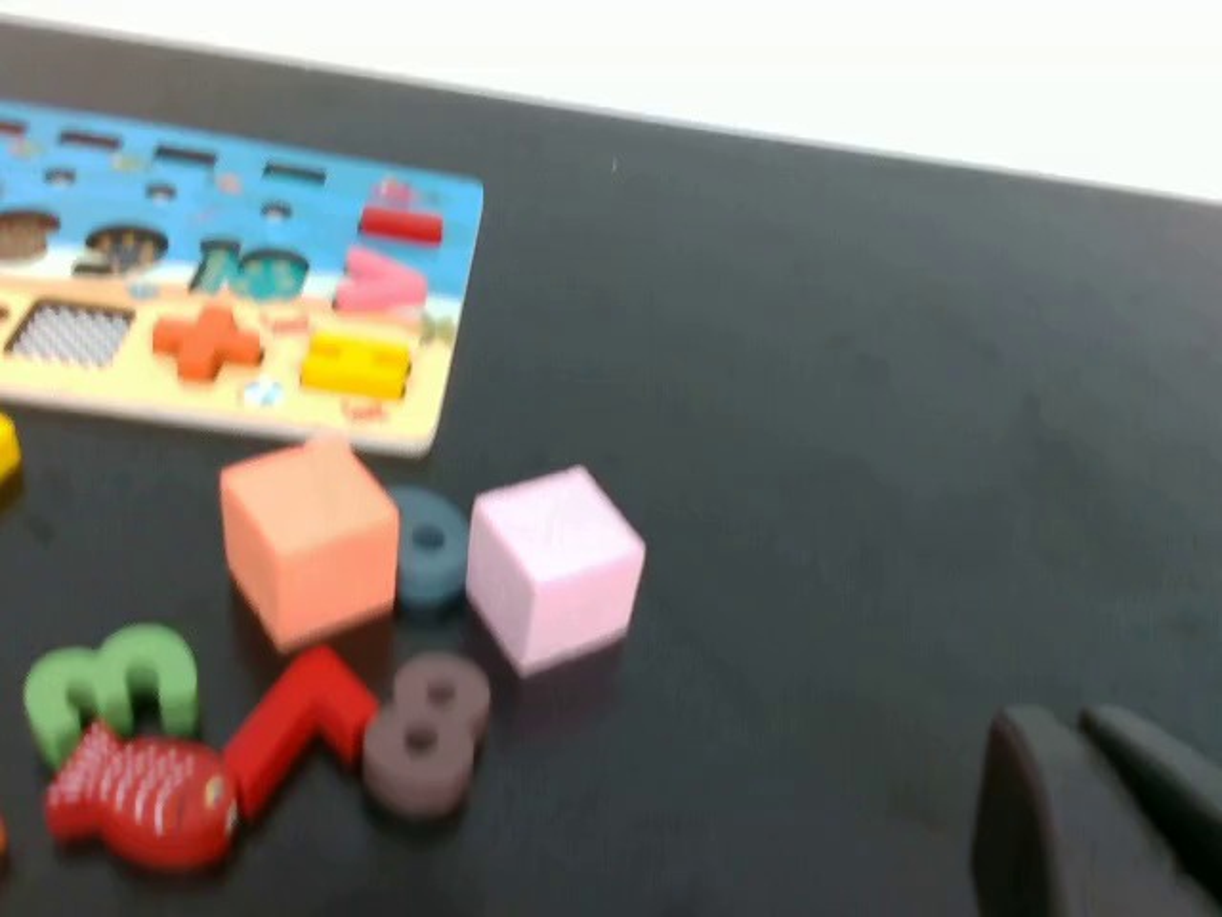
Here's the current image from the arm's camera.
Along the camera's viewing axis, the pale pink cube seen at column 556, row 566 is 0.301 m out.
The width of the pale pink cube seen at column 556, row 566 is 0.051 m.
